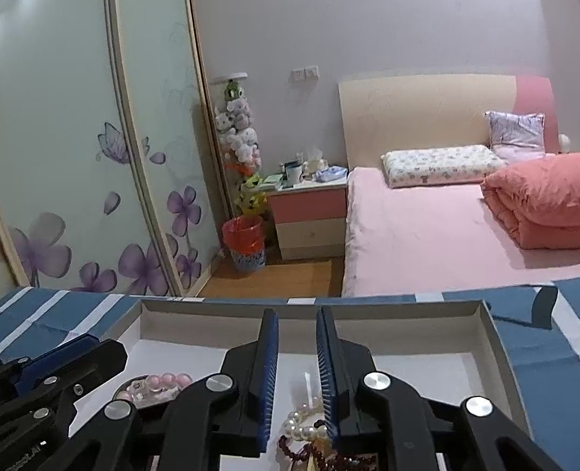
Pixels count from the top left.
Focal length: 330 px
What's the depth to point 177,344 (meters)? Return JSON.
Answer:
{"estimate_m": 0.299}
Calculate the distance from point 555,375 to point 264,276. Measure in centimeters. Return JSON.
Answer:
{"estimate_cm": 180.8}
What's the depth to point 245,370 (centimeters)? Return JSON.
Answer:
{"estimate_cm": 8.5}
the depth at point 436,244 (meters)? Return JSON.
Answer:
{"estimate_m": 1.044}
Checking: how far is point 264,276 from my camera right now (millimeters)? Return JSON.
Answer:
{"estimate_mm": 1943}
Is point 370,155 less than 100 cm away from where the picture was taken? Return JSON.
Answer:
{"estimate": false}
